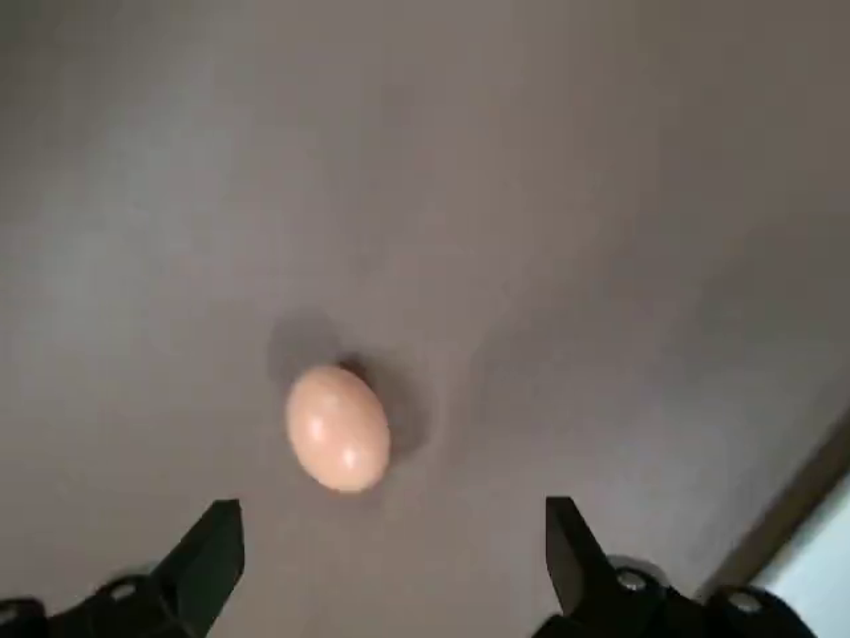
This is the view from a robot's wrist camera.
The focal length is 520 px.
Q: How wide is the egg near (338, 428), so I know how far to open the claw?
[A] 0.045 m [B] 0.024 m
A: A
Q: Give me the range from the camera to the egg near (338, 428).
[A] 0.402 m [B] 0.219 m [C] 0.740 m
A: B
